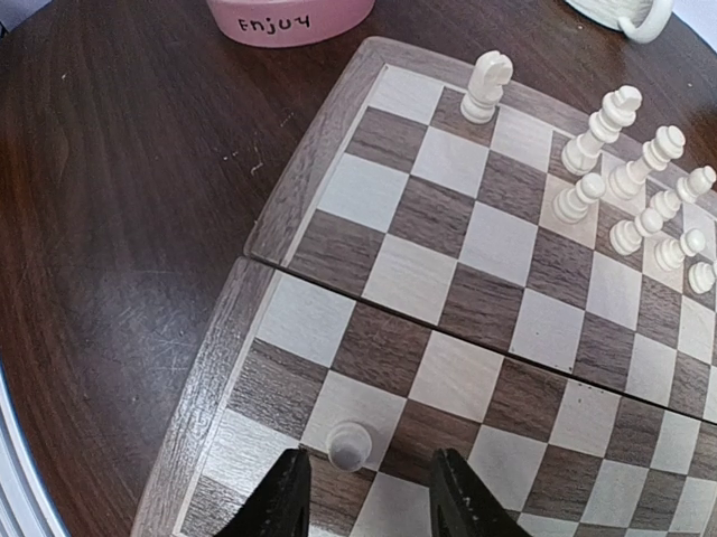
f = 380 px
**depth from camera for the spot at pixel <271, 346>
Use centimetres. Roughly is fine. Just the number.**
14

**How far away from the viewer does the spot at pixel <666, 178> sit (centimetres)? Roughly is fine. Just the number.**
17

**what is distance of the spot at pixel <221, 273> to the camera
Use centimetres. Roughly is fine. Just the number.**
17

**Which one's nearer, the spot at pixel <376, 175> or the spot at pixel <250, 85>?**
spot at pixel <376, 175>

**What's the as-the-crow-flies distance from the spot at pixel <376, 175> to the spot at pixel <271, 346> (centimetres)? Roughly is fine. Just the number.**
8

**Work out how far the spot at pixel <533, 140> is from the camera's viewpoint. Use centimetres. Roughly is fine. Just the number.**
17

